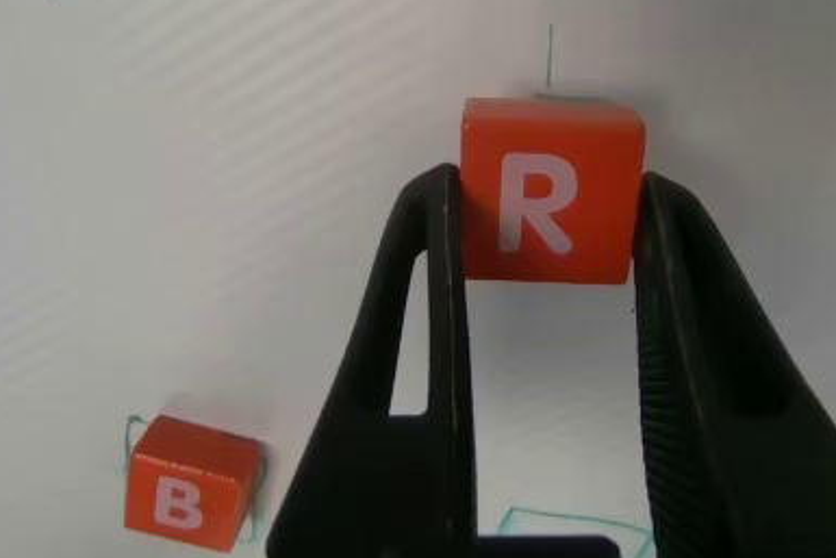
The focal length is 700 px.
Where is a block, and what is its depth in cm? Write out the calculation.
Pixel: (550, 148)
Opposite edges: (463, 186), (637, 194)
Span in pixels = sqrt((637 - 463)^2 + (194 - 186)^2) = 174 px
Physical span: about 2.9 cm
Depth = focal length * physical span / span in pixels = 700 * 2.9 / 174 = 11.7 cm
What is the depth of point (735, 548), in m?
0.065
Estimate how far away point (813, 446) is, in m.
0.074
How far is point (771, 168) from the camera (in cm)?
15.1
